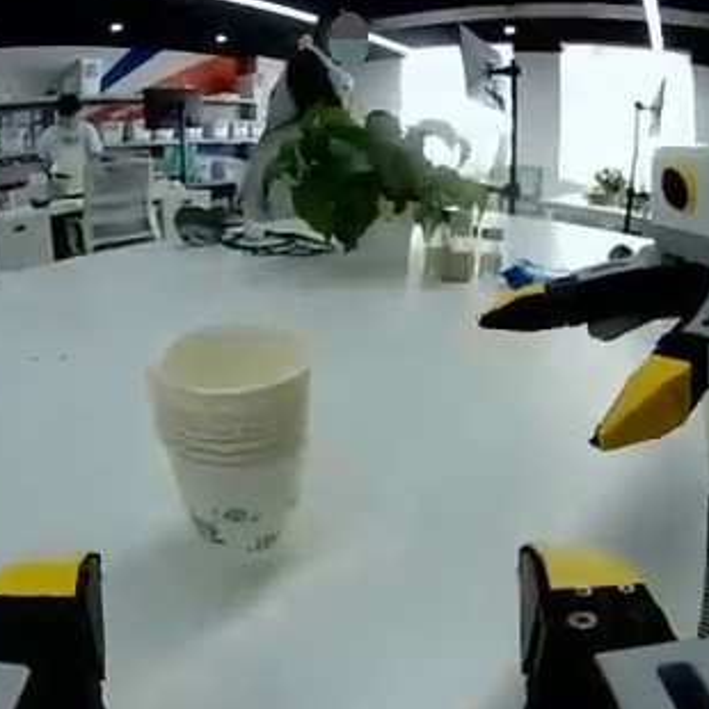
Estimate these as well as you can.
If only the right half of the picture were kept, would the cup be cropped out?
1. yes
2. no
1
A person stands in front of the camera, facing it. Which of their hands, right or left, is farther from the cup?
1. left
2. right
1
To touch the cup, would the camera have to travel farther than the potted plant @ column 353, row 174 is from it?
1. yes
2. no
2
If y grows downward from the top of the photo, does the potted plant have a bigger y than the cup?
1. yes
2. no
2
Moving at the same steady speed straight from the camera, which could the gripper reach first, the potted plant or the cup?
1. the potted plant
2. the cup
2
